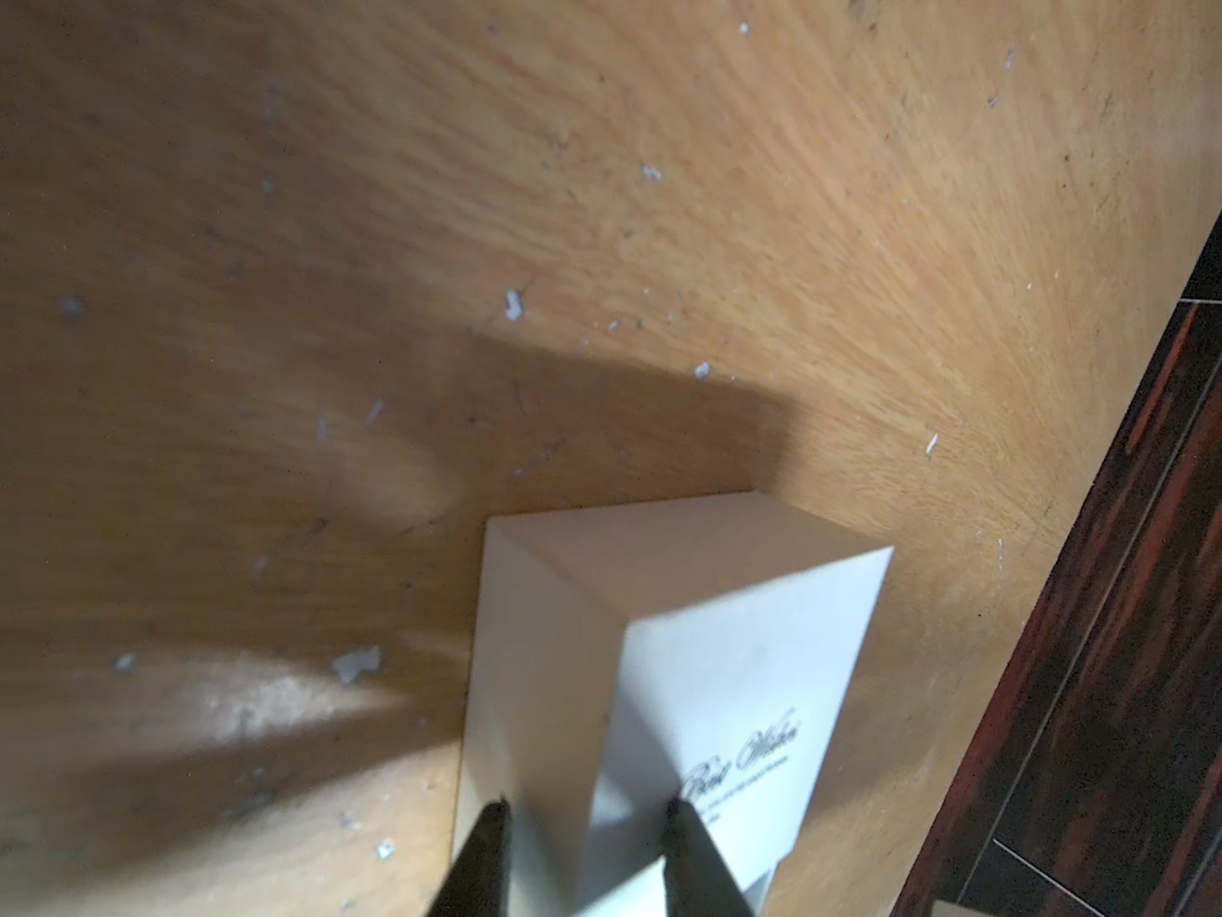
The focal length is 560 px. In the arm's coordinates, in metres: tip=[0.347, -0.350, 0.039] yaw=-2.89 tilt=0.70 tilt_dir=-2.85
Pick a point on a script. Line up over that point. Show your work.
Script: at (743, 760)
Spot straight below the gripper: (565, 821)
Gap right in the picture ≈ 0.028 m
Gap up in the picture ≈ 0.006 m
Picture right, in the arm's axes = (cos(yaw), sin(yaw)) = (cos(-2.89), sin(-2.89)) = (-0.969, -0.249)
Picture up, in the arm's axes = (-sin(yaw), cos(yaw)) = (0.249, -0.969)
Move = gap right · picture right + gap up · picture up = 0.028 · (-0.969, -0.249) + 0.006 · (0.249, -0.969) = (-0.026, -0.013) m
Goal = tip + move = (0.347, -0.350) + (-0.026, -0.013) = (0.321, -0.363) m
Length of the move = √((-0.026)² + (-0.013)²) = 0.029 m
Lined up already (within 0.02 m)? 0.029 ≥ 0.02, so no
